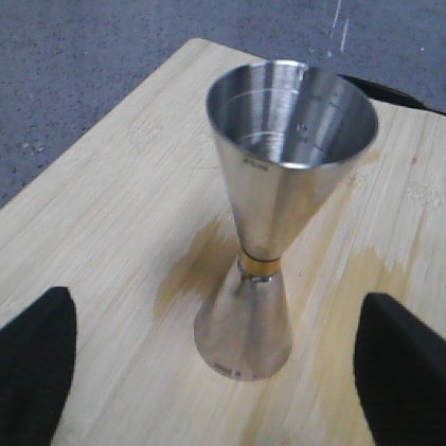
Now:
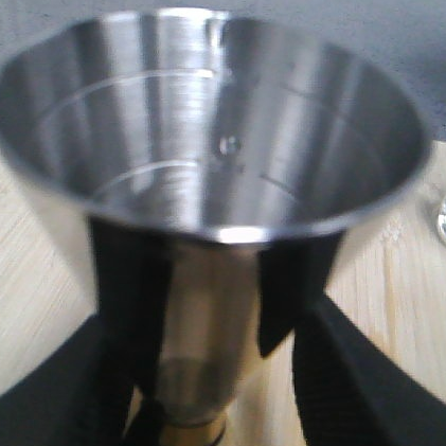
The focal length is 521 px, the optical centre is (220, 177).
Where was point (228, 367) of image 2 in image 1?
[285, 231]
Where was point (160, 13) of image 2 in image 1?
[276, 61]
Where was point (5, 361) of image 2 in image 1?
[159, 233]
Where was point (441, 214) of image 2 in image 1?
out of view
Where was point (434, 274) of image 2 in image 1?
out of view
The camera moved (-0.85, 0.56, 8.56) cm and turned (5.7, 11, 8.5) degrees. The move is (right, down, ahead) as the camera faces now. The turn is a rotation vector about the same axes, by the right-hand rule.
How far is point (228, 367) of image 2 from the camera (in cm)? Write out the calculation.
In image 1: (285, 231)
Lens distortion: small
Without the rotation = (285, 231) rotated by (-5.7, -11, -8.5) degrees = (196, 281)
Parallax in y = 281 − 367 = -86 px
Pixels from centre = 281 − 177 = 104 px
Depth = (focal length × move down − pixels from centre × move ahead) ÷ parallax = (521 × 0.56 − 104 × 8.56) ÷ (-86) = (291.76 − 890.24) ÷ (-86) = -598.48 ÷ (-86) = 7.0 cm
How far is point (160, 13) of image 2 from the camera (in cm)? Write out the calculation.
In image 1: (276, 61)
Lens distortion: small
Without the rotation = (276, 61) rotated by (-5.7, -11, -8.5) degrees = (162, 115)
Parallax in y = 115 − 13 = 102 px
Pixels from centre = 115 − 177 = -62 px
Depth = (focal length × move down − pixels from centre × move ahead) ÷ parallax = (521 × 0.56 − (-62) × 8.56) ÷ 102 = (291.76 − (-530.72)) ÷ 102 = 822.48 ÷ 102 = 8.1 cm
